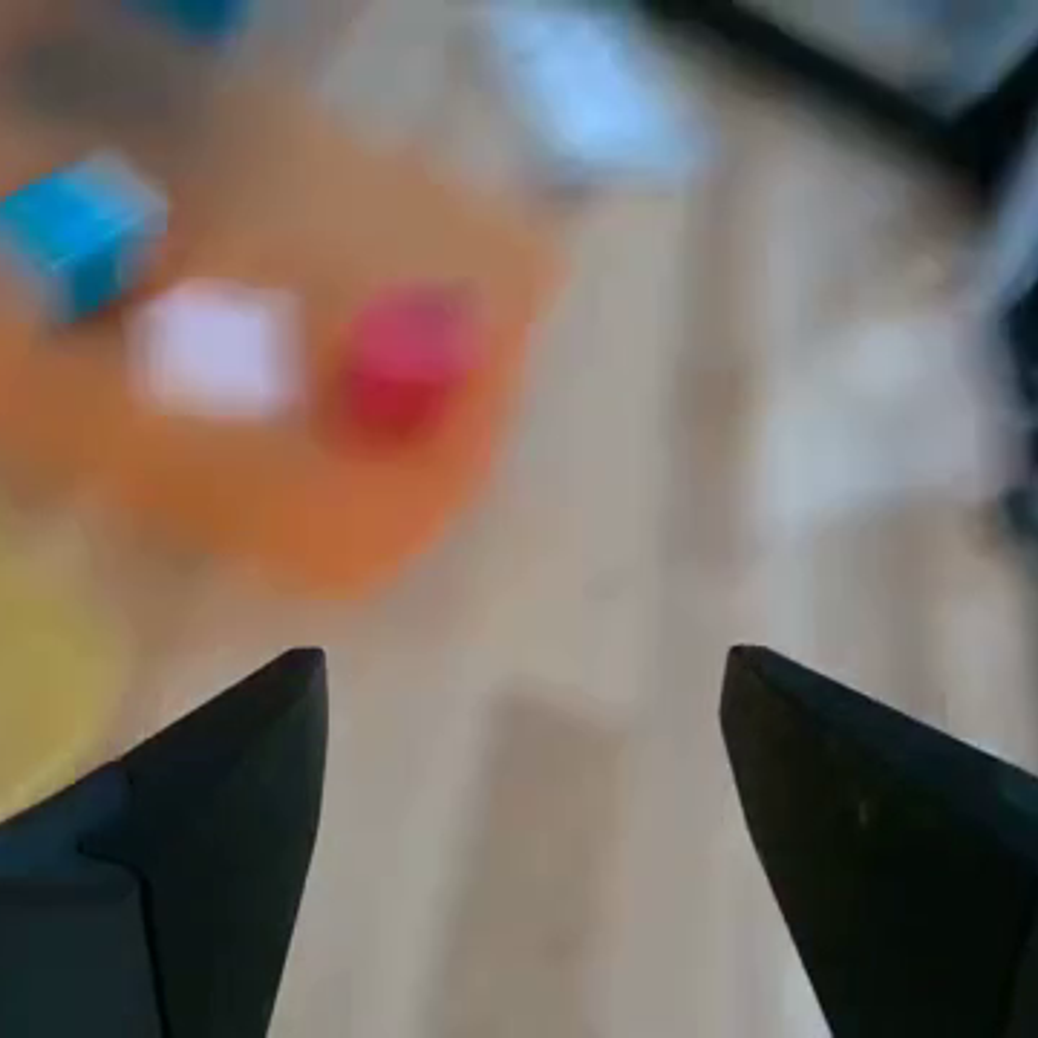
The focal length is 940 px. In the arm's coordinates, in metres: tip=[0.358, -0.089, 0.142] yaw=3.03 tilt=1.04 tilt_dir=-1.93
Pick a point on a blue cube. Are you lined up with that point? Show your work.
Blue cube: at (76, 229)
Going straight down, the gripper lands at: (254, 956)
Error right in the picture ≈ -0.085 m
Error up in the picture ≈ 0.180 m
Picture right, in the arm's axes = (cos(yaw), sin(yaw)) = (cos(3.03), sin(3.03)) = (-0.994, 0.111)
Picture up, in the arm's axes = (-sin(yaw), cos(yaw)) = (-0.111, -0.994)
Move = error right × picture right + error up × picture up = -0.085 × (-0.994, 0.111) + 0.180 × (-0.111, -0.994) = (0.065, -0.188) m
Goal = tip + move = (0.358, -0.089) + (0.065, -0.188) = (0.423, -0.277) m
Length of the move = √(0.065² + (-0.188)²) = 0.199 m
Lined up (within 0.02 m)? 0.199 ≥ 0.02, so no
